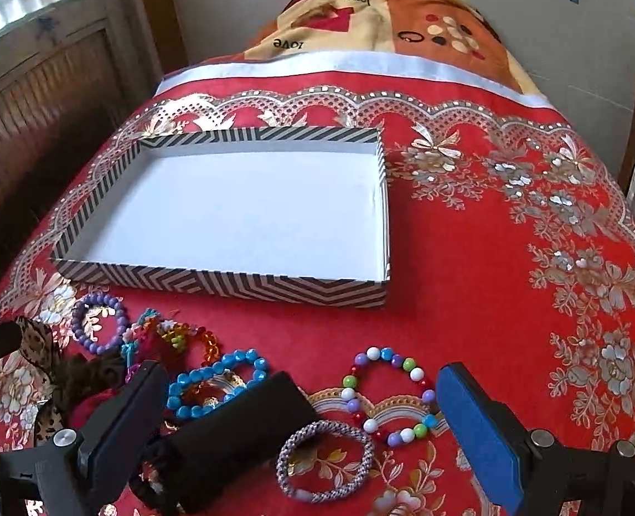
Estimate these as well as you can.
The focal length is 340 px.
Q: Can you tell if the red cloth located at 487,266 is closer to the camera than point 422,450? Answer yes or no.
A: No.
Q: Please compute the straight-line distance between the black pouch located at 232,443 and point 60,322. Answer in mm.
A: Looks like 229 mm.
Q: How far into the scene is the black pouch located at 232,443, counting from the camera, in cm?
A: I'd estimate 17.8 cm.
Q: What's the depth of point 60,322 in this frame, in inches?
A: 10.5 in.
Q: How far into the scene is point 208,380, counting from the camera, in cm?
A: Around 23.1 cm.
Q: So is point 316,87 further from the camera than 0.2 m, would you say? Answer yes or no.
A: Yes.
